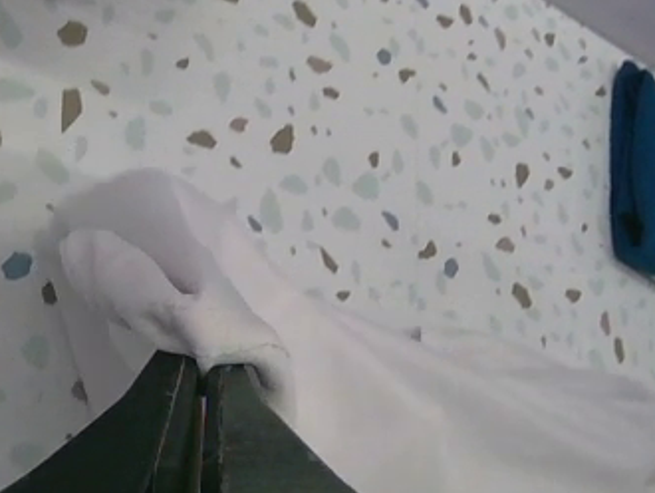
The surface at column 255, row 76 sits 47.5 cm from the camera.
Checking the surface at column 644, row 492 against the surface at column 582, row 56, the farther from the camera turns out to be the surface at column 582, row 56.
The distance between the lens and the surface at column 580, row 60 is 72.9 cm.
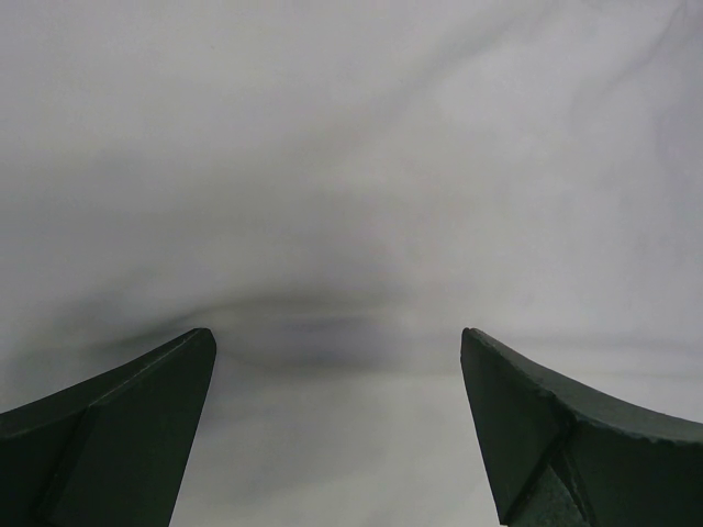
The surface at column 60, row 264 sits 12.9 cm from the camera.
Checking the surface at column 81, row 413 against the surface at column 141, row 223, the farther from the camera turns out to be the surface at column 141, row 223.
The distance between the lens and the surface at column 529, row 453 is 9.1 cm.
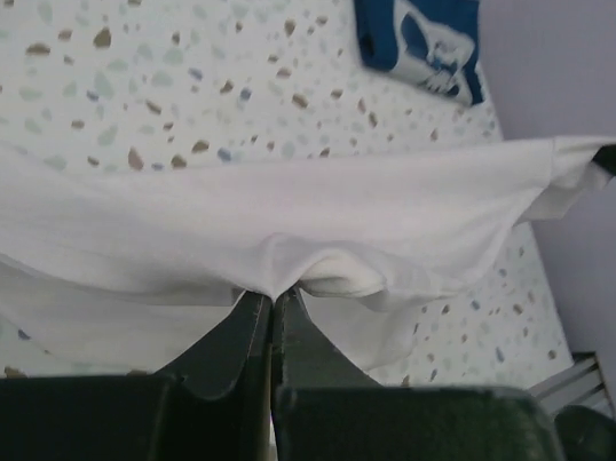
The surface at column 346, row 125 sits 55.3 cm from the camera.
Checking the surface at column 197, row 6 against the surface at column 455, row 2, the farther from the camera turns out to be the surface at column 455, row 2.
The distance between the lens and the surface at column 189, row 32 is 46.3 cm.
